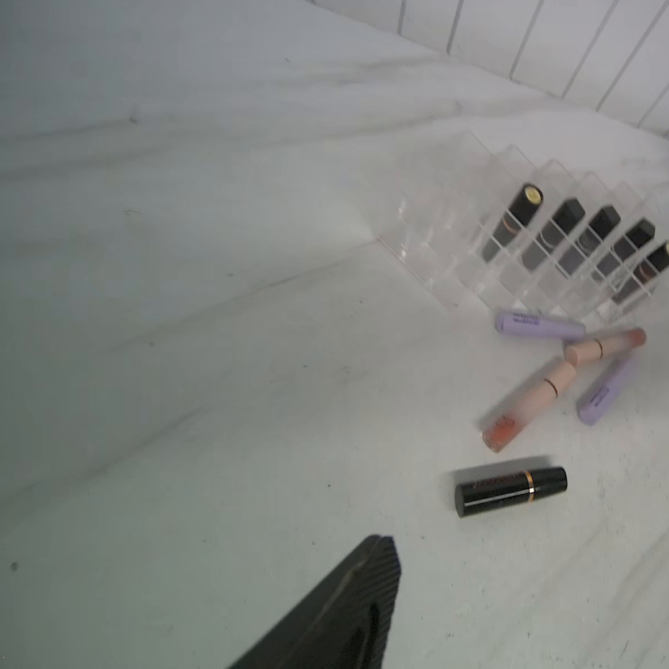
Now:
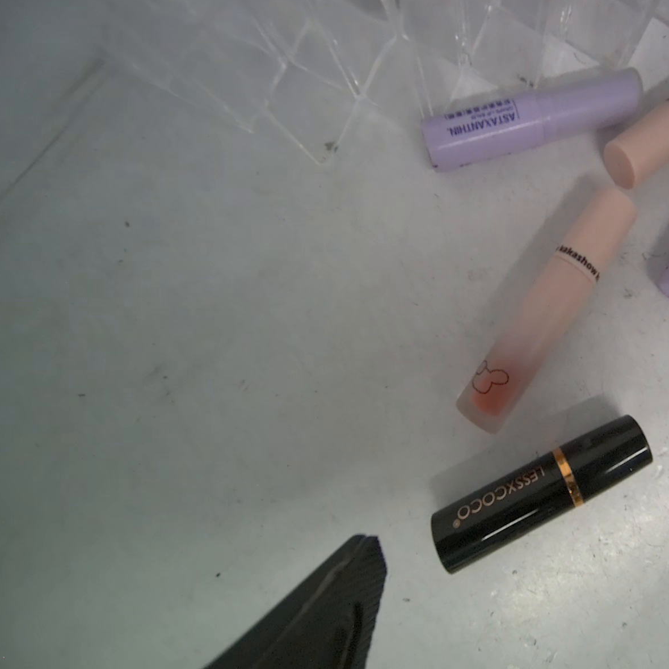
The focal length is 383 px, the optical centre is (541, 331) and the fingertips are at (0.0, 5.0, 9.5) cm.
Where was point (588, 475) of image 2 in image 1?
[539, 485]
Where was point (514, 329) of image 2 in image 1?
[519, 406]
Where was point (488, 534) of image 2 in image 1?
[488, 499]
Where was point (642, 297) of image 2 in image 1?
[570, 416]
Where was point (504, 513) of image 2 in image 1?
[498, 491]
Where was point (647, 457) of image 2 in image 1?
[564, 488]
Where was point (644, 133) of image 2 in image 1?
[584, 347]
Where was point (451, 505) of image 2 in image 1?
[469, 482]
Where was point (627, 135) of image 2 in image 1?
[577, 346]
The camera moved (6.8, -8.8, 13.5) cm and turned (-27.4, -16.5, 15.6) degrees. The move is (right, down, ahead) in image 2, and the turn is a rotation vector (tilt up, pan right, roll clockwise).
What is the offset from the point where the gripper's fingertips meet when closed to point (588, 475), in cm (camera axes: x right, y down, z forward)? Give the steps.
Match in image 1: (539, 485)
Lens distortion: small
Corrected for the turn = (539, 485) rotated by (27.4, 16.5, -15.6) degrees = (666, 277)
Parallax in y = 277 - 475 = -198 px
Pixels from centre = 277 - 331 = -54 px
Depth = (focal length * move down - pixels from centre * move ahead) / parallax = (383 * (-8.8) - (-54) * 13.5) / (-198) = (-3370.4 - (-729)) / (-198) = -2641.4 / (-198) = 13.3 cm
Right of the camera ~ 1.6 cm
Down from the camera ~ 4.7 cm
From the fingertips = (right, down, depth) - fingertips = (1.6, 4.7, 13.3) - (0.0, 5.0, 9.5) = (1.6, -0.3, 3.8) cm
Between the fingers? no
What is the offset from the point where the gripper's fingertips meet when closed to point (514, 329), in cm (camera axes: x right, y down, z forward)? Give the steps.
Match in image 1: (519, 406)
Lens distortion: small
Corrected for the turn = (519, 406) rotated by (27.4, 16.5, -15.6) degrees = (629, 207)
Parallax in y = 207 - 329 = -122 px
Pixels from centre = 207 - 331 = -124 px
Depth = (focal length * move down - pixels from centre * move ahead) / parallax = (383 * (-8.8) - (-124) * 13.5) / (-122) = (-3370.4 - (-1674)) / (-122) = -1696.4 / (-122) = 13.9 cm
Right of the camera = (x - centre x) * depth / focal length = (514 - 541) * 13.9 / 383 = -1.0 cm
Down from the camera = (y - centre y) * depth / focal length = (329 - 331) * 13.9 / 383 = -0.1 cm
From the fingertips = (right, down, depth) - fingertips = (-1.0, -0.1, 13.9) - (0.0, 5.0, 9.5) = (-1.0, -5.1, 4.4) cm
Between the fingers? no
